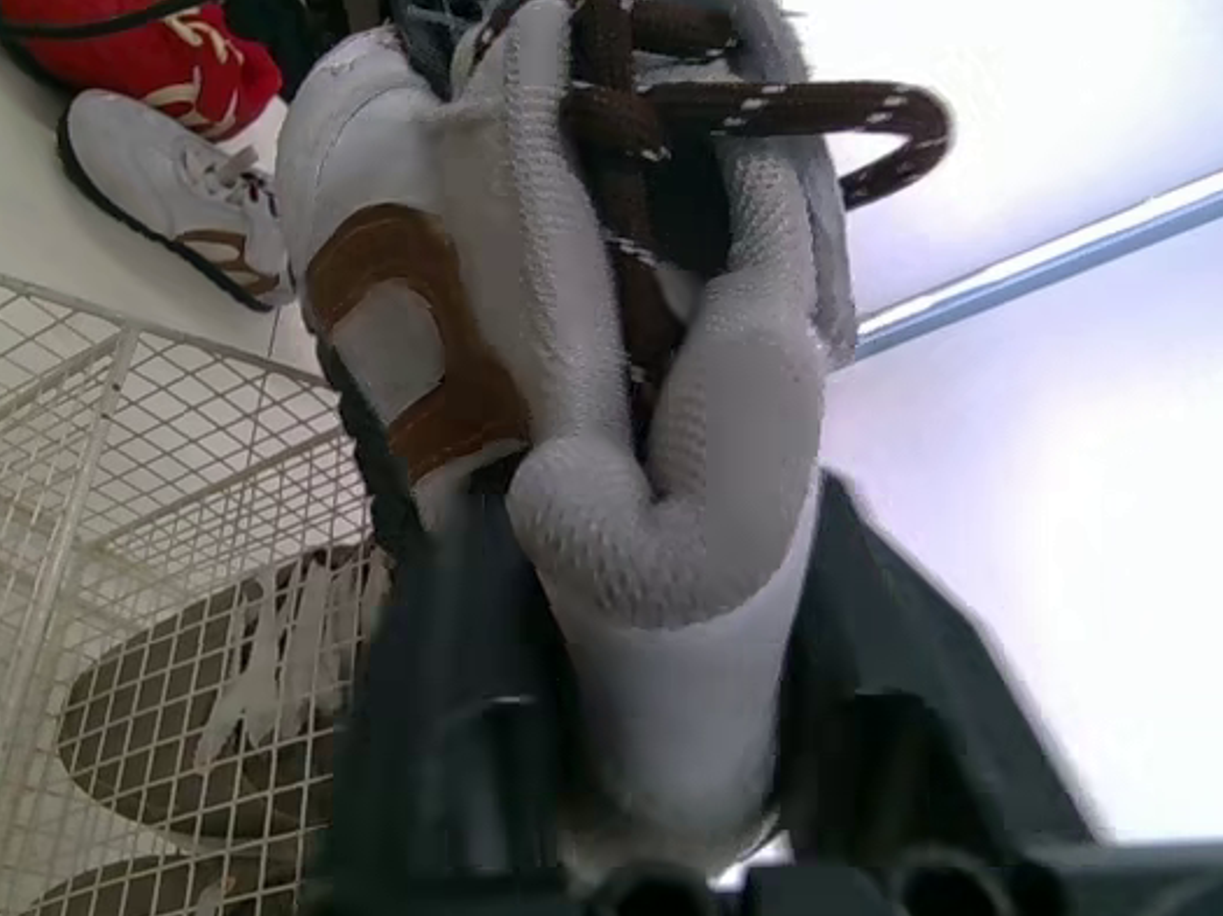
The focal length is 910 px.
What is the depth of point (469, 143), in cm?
8.3
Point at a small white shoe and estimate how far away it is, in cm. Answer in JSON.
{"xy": [196, 199], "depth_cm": 46.0}
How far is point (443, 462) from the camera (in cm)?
8.8
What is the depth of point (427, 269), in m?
0.09
